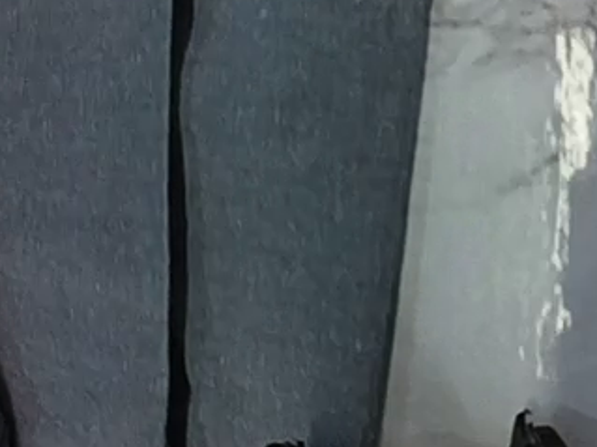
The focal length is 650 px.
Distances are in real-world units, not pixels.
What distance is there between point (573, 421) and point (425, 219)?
0.041 meters

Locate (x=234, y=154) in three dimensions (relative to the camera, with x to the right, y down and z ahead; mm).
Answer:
(-12, -13, 119)

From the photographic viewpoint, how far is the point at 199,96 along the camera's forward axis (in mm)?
123

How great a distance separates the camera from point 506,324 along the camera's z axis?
9.9 cm

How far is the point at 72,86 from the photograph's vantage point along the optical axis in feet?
0.445

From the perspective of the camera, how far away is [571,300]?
0.308ft

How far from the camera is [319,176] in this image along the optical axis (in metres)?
0.112

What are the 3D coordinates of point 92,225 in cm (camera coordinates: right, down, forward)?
(-4.4, 0.1, 13.3)

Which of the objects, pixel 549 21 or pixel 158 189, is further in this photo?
pixel 158 189

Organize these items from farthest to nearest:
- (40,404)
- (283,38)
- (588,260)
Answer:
(40,404) → (283,38) → (588,260)

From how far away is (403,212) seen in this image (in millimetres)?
107

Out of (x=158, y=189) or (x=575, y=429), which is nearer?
(x=575, y=429)

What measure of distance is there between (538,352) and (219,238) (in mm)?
60

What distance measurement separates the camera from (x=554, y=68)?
0.310 feet

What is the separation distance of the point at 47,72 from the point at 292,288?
0.077 metres

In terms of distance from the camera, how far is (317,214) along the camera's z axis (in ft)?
0.368

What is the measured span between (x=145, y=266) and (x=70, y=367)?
0.032m
